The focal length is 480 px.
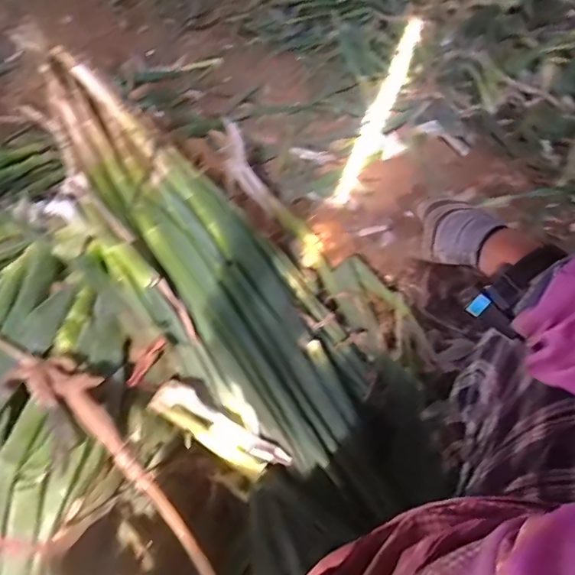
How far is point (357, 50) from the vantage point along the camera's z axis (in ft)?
6.04

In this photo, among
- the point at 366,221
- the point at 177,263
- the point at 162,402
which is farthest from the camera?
the point at 366,221

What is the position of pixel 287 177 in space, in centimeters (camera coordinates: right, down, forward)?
(0.1, -32.5, 140.8)

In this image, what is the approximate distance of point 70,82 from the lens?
2.794ft

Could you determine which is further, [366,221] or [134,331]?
[366,221]

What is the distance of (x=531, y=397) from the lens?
0.53 meters

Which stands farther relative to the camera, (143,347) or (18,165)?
(18,165)

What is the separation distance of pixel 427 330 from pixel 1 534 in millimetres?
821

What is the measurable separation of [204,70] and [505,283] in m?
1.77

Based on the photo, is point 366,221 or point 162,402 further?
point 366,221

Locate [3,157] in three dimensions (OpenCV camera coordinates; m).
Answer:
(-0.690, -0.316, 1.160)

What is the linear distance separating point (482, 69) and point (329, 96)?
2.444ft

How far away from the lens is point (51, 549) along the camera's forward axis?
0.56 meters

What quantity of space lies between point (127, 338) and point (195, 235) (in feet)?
0.65

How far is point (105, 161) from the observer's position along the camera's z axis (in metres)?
0.80

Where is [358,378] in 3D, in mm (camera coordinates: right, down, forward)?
(120, 153, 802)

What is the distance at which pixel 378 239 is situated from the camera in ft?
4.13

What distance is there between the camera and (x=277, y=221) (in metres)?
1.03

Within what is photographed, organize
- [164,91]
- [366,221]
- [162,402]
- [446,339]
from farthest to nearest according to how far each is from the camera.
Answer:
[164,91] → [366,221] → [446,339] → [162,402]

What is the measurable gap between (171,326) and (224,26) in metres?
1.79

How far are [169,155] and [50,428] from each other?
47.6 cm

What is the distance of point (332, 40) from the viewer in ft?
6.28

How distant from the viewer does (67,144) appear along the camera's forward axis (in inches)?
32.40
